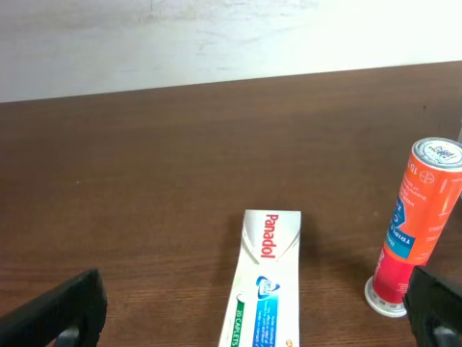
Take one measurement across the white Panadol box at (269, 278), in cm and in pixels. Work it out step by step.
Real span ≈ 4.7 cm
Endpoints: (234, 278), (297, 279)
Apparent span = sqrt((297 - 234)^2 + (279 - 278)^2) = 63 px
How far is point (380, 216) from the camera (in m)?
0.303
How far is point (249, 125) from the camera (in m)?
0.457
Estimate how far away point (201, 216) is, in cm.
32.2
